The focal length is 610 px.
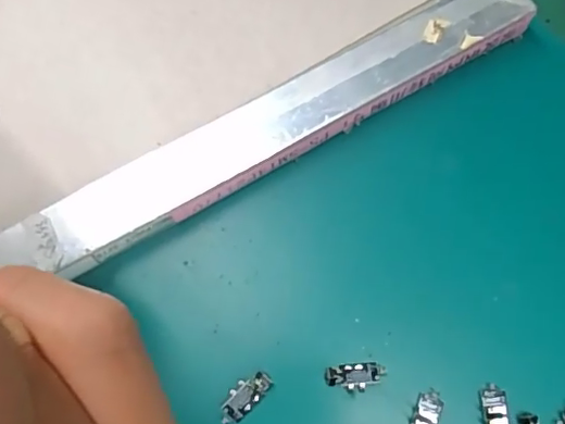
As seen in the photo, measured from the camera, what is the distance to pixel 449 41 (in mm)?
301

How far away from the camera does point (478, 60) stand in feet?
1.06

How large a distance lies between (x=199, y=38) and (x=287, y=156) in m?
0.09

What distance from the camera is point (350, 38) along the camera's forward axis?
317 millimetres

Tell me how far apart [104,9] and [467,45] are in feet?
0.65

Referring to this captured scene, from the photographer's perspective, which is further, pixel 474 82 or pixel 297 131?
pixel 474 82

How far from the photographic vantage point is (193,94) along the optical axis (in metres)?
0.32

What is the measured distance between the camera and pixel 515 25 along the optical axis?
1.004 feet

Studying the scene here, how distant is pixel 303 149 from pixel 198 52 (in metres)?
0.08

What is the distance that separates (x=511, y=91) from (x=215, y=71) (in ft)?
0.52

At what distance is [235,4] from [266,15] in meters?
0.02

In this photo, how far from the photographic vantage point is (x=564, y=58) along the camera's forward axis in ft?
1.07

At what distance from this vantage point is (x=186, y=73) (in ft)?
1.06

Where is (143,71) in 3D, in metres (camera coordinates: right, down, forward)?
(-0.073, -0.074, 0.327)

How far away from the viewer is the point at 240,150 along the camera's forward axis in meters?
0.29

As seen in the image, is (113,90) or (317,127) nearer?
(317,127)

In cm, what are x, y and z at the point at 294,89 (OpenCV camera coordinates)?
(0.6, -5.9, 29.6)

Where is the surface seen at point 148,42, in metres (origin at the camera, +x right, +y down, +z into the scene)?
(-0.072, -0.091, 0.334)

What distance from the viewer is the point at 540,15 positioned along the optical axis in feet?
1.07

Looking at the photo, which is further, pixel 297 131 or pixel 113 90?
pixel 113 90

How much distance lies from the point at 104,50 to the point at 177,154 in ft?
0.30
